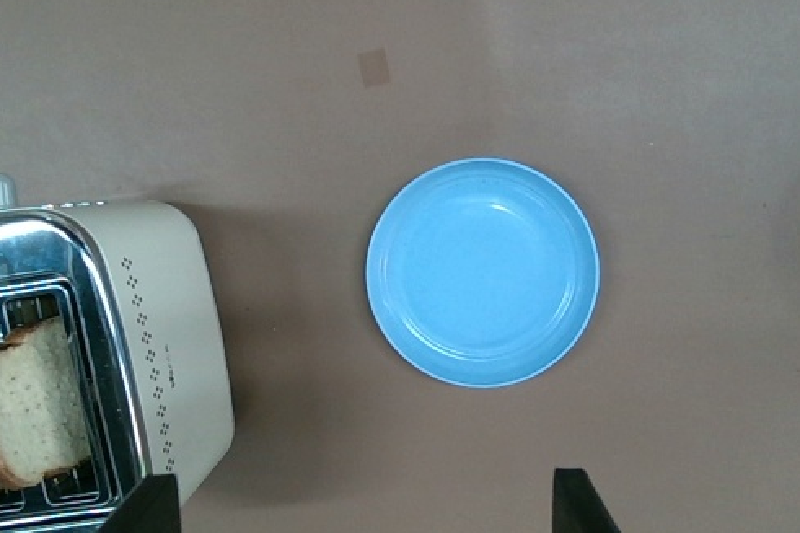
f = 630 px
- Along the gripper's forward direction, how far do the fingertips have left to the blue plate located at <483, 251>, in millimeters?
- Estimated 392 millimetres.
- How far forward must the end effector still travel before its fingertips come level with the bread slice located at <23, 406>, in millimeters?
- Approximately 222 millimetres.
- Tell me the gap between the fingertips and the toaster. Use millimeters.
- Approximately 310 millimetres.
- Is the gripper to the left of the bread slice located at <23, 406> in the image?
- no
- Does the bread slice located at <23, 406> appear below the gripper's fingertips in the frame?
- No.
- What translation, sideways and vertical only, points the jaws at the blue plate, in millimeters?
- Translate 73 millimetres right and 23 millimetres up.
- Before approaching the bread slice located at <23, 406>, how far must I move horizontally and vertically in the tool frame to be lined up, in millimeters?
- Shift 232 millimetres left and 57 millimetres down.
